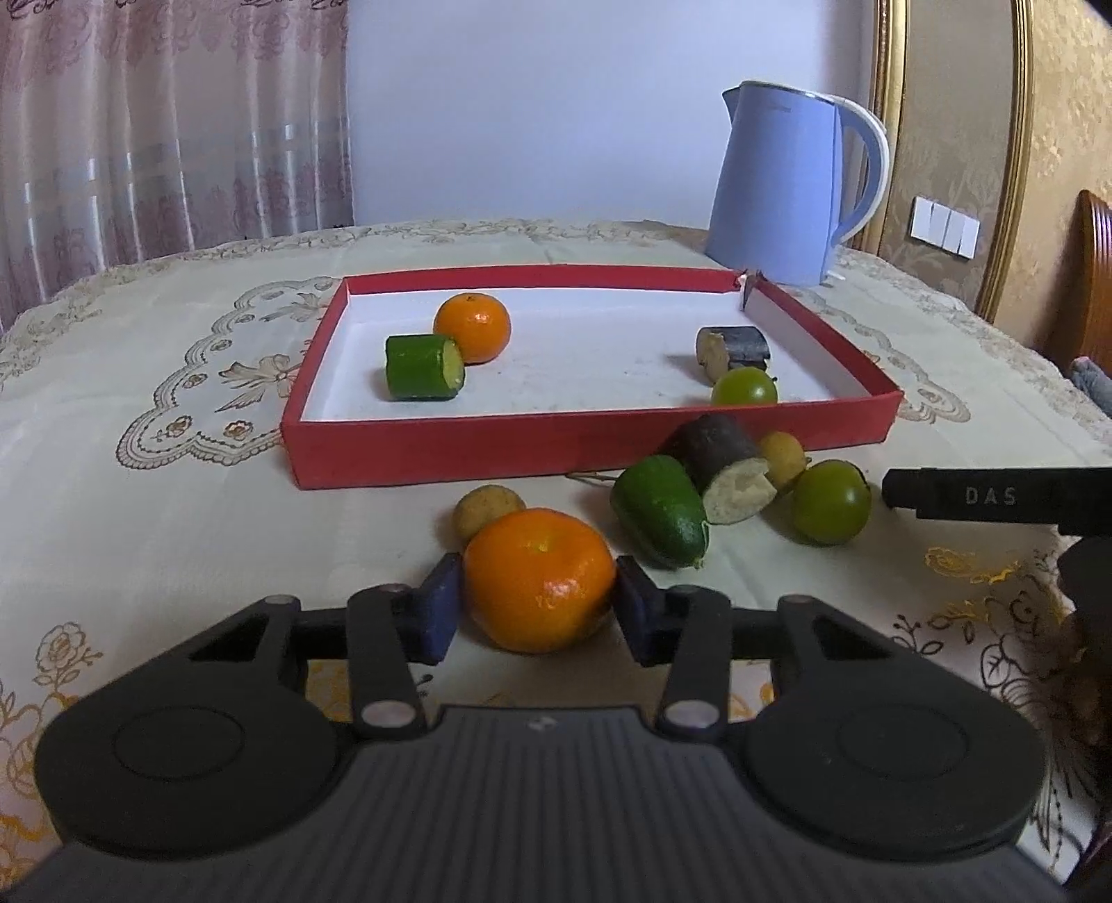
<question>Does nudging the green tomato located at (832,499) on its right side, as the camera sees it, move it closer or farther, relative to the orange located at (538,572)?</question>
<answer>closer</answer>
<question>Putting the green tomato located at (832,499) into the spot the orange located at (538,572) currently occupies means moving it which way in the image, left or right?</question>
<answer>left</answer>
